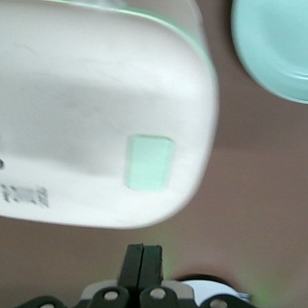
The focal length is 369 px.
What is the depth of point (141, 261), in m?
0.133
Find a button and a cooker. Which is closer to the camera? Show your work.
Button: pixel (151, 161), depth ≈ 22.7 cm
Cooker: pixel (51, 99), depth ≈ 20.1 cm
Comparison: 20.1 < 22.7
Closer to the camera: cooker
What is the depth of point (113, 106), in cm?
20.4
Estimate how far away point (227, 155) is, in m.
0.463
